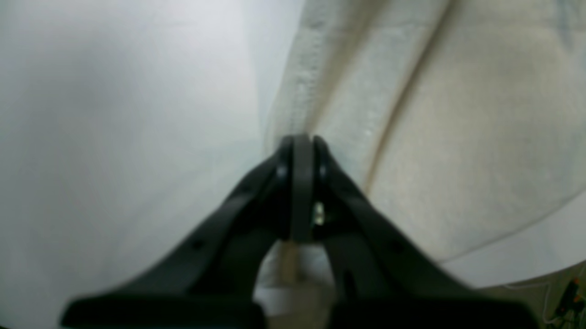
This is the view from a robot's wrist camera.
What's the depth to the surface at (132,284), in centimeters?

5.1 cm

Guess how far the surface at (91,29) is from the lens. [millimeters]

101 mm

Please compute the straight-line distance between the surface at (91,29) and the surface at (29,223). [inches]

3.9 in

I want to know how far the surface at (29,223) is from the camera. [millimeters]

120 mm

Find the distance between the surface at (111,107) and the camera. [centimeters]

10.9 cm

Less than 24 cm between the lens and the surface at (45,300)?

yes

